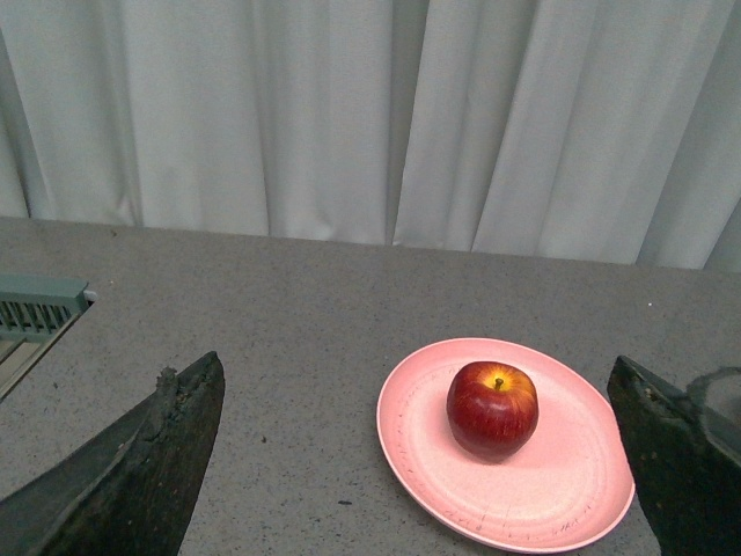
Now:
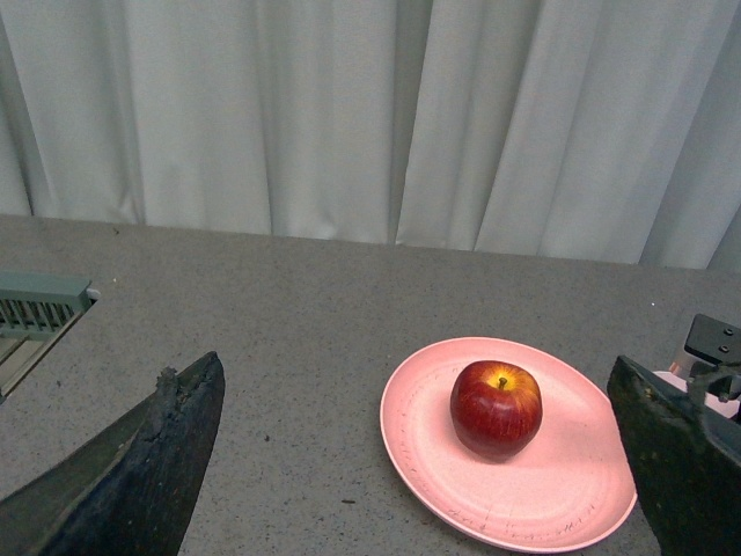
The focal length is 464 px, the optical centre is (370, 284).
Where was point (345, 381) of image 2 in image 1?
[342, 382]
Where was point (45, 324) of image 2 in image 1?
[42, 326]
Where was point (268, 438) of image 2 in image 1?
[264, 439]
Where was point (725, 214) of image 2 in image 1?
[721, 214]
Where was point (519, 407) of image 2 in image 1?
[515, 407]
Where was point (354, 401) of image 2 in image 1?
[351, 402]
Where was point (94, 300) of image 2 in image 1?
[91, 302]
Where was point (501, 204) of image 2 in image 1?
[498, 205]
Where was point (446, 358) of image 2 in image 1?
[443, 359]
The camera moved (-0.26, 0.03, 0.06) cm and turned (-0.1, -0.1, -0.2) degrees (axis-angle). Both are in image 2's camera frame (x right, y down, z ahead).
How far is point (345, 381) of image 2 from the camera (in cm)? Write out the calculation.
In image 1: (342, 382)
Lens distortion: small
Corrected for the turn = (342, 382) rotated by (0.1, 0.1, 0.2) degrees = (342, 381)
Shift in x = 342 - 345 = -3 px, too small to triangulate
Depth by eye ≈ 49.0 cm
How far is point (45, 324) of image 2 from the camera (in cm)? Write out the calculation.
In image 1: (42, 326)
Lens distortion: small
Corrected for the turn = (42, 326) rotated by (0.1, 0.1, 0.2) degrees = (43, 324)
Shift in x = 43 - 45 = -2 px, too small to triangulate
Depth by eye ≈ 62.2 cm
